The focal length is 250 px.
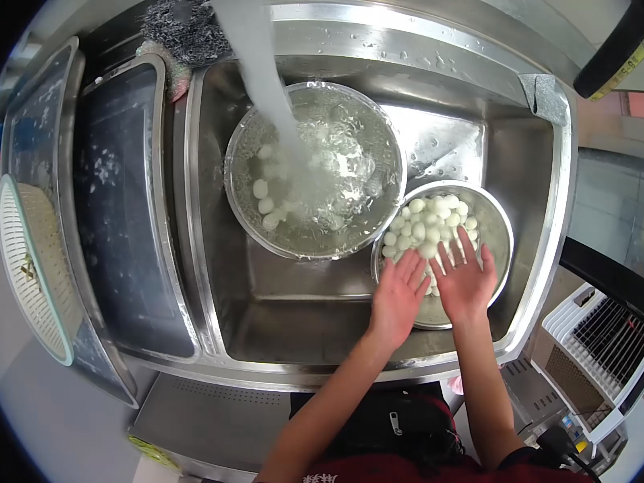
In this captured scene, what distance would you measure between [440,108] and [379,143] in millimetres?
188

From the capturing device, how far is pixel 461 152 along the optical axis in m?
0.428

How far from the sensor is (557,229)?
0.273 m

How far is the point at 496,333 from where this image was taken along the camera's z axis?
1.202ft

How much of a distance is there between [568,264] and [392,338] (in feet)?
1.303

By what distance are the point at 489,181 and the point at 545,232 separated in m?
0.172

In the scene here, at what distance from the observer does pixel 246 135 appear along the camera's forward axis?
336 millimetres

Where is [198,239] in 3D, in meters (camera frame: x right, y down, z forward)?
(-0.150, -0.002, 0.273)

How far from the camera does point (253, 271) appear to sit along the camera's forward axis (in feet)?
1.622

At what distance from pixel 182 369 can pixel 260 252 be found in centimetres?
26.9

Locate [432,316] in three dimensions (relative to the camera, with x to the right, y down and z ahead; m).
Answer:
(0.216, 0.149, 0.438)

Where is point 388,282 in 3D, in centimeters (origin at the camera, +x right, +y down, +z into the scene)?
(8.1, 5.1, 29.5)

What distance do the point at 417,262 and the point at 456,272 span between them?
0.209ft

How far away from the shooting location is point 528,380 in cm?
105.4

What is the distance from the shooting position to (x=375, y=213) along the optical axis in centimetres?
37.9

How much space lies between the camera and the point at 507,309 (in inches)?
14.43

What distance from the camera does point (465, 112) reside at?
0.389m
